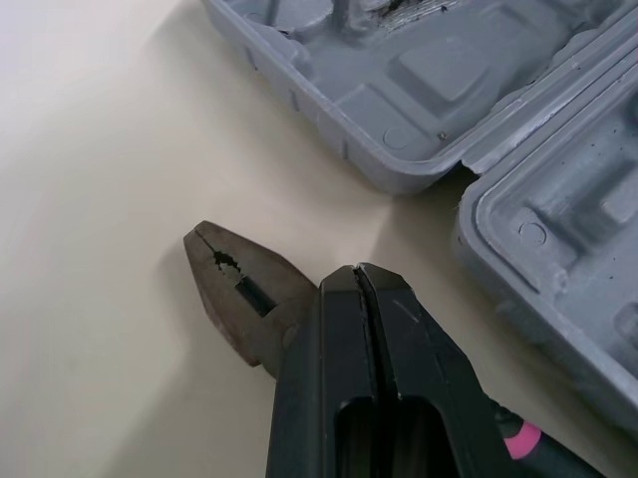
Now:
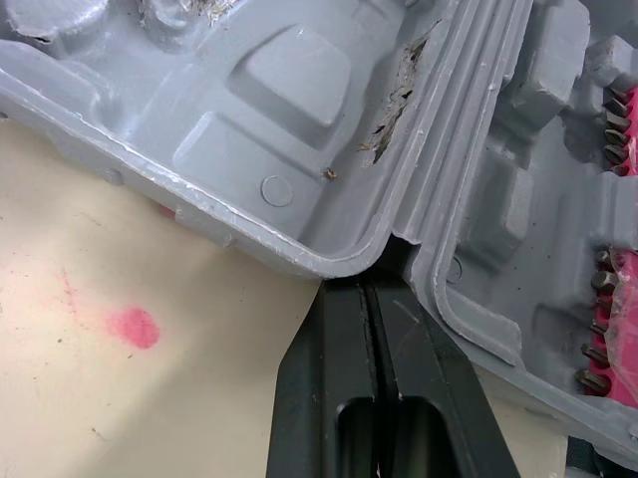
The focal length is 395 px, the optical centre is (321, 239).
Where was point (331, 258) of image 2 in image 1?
moved
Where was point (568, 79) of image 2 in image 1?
out of view
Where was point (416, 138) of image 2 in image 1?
moved
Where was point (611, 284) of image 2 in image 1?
out of view
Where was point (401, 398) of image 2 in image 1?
on the gripper
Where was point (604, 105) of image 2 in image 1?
out of view
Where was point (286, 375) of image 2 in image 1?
on the gripper
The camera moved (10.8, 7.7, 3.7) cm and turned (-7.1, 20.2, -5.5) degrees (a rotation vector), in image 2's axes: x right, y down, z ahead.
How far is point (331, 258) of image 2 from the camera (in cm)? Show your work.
In image 1: it moved, so can't triangulate
Depth by eye: about 7.9 cm
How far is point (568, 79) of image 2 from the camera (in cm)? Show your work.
In image 1: out of view, so can't triangulate
Depth by eye: about 13.4 cm
